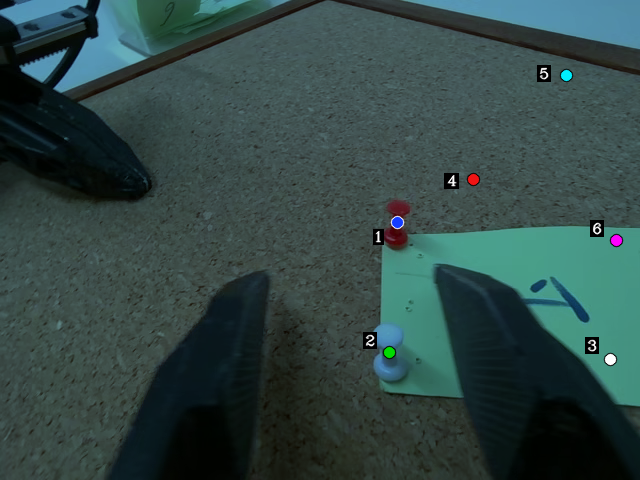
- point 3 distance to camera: 8.9 cm
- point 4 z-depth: 13.7 cm
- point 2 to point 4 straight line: 7.8 cm
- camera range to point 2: 8.8 cm
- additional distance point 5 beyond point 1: 6.0 cm
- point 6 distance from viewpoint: 11.1 cm
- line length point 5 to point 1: 12.8 cm
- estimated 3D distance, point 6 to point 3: 3.9 cm
